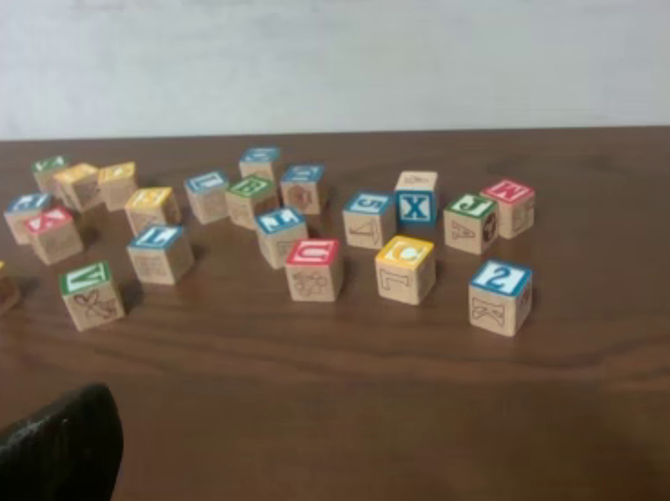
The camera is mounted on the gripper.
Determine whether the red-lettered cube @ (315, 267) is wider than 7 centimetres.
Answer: no
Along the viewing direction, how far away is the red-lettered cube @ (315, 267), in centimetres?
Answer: 37.4 centimetres
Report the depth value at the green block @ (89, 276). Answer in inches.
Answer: 14.9 inches
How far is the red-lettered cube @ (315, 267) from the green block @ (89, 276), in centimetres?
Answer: 14.6 centimetres
